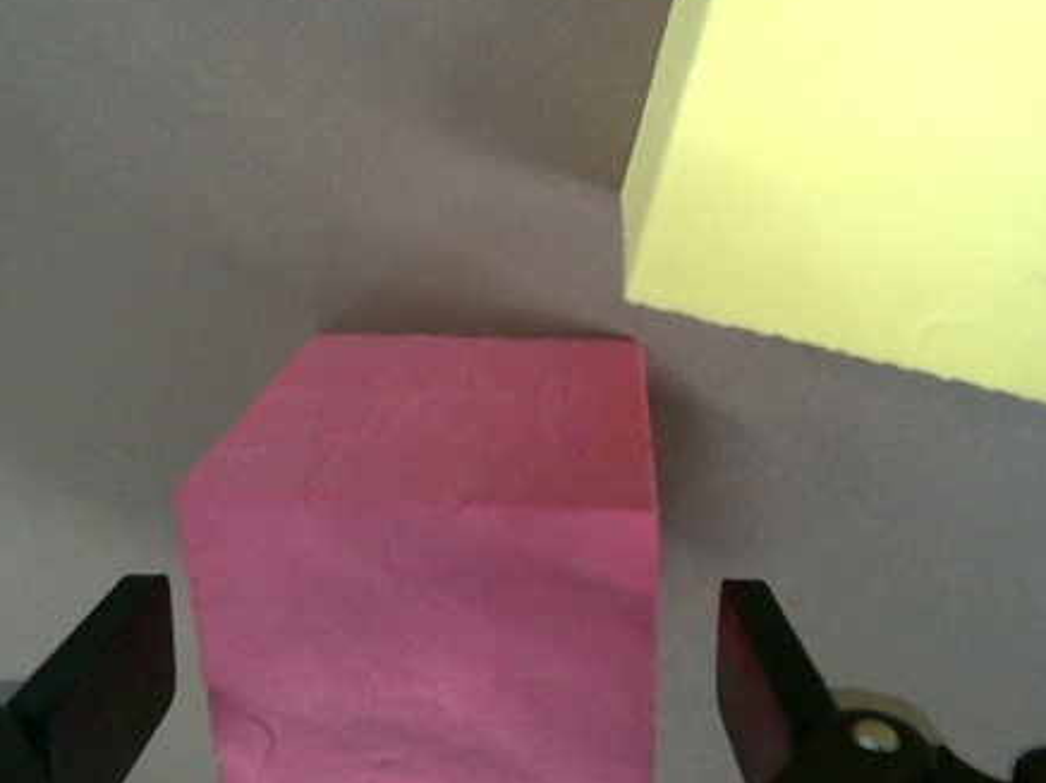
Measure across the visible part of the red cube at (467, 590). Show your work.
Actual span ≈ 5.8 cm
Edges: (192, 590), (657, 590)
Span in pixels = 657 - 192 = 465 px
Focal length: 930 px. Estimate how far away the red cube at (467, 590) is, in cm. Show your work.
Distance from the camera = focal length * actual span / span in pixels = 930 * 5.8 / 465 = 11.6 cm
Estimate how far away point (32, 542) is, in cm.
19.0
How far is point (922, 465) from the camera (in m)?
0.163
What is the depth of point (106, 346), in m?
0.176
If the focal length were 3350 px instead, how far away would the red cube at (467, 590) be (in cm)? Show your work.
Distance from the camera = focal length * actual span / span in pixels = 3350 * 5.8 / 465 = 41.8 cm
